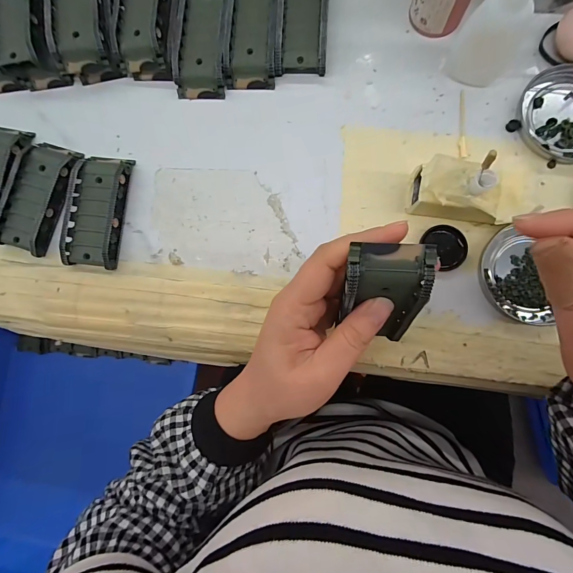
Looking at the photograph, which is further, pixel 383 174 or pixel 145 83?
pixel 145 83

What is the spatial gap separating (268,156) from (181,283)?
0.13 m

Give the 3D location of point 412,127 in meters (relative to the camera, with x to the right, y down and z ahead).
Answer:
(0.107, -0.135, 0.284)

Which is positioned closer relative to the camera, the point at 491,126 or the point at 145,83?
the point at 491,126

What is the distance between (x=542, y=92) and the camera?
27.3cm

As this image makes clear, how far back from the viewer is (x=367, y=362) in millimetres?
273

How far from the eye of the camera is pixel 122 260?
0.981 feet

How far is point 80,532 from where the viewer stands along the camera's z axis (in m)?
0.27

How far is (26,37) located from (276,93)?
0.721 ft

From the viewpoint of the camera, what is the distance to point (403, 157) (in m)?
0.28

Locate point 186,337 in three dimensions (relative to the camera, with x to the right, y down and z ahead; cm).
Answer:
(-8.2, 4.2, 28.3)

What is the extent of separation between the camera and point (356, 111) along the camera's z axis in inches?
11.38

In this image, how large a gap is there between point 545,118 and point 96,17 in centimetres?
38.4

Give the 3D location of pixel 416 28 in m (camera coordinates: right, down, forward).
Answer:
(0.113, -0.223, 0.287)

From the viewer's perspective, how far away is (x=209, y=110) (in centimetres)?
30.4

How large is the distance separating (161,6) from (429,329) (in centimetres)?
35.5

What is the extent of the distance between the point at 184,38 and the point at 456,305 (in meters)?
0.32

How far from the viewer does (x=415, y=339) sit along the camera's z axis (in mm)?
270

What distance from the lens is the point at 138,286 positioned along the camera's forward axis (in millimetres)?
290

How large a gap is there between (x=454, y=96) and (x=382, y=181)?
3.73 inches
